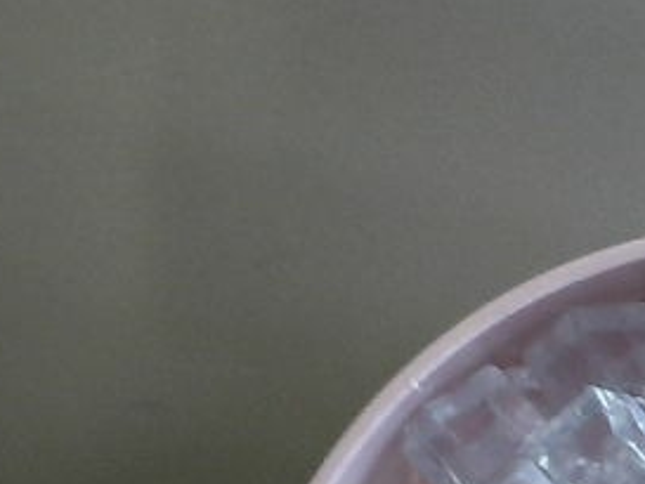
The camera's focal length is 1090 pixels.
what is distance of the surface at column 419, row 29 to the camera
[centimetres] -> 29.8 cm.
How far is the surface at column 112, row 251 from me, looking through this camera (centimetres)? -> Close to 30.3 cm.
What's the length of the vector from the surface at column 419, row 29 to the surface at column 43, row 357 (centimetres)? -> Close to 13.5 cm.
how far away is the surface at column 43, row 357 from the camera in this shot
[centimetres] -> About 30.3 cm from the camera.
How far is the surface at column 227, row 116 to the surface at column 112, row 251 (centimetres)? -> That's roughly 4.8 cm.
